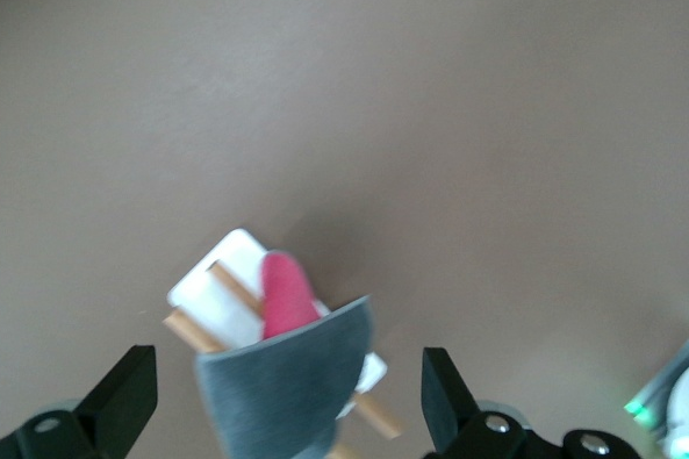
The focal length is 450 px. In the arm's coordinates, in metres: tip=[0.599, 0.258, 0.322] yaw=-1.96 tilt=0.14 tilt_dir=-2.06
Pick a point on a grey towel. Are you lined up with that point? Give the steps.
Grey towel: at (277, 392)
Going straight down, the gripper lands at: (270, 212)
Error right in the image ≈ -0.005 m
Error up in the image ≈ -0.030 m
Image right, in the arm's axes = (cos(yaw), sin(yaw)) = (cos(-1.96), sin(-1.96)) = (-0.379, -0.925)
Image up, in the arm's axes = (-sin(yaw), cos(yaw)) = (0.925, -0.379)
Move = error right · image right + error up · image up = -0.005 · (-0.379, -0.925) + (-0.030) · (0.925, -0.379) = (-0.026, 0.016) m
Goal = tip + move = (0.599, 0.258) + (-0.026, 0.016) = (0.573, 0.274) m
Length of the move = √((-0.026)² + 0.016²) = 0.031 m
Lined up (within 0.02 m)? 0.031 ≥ 0.02, so no
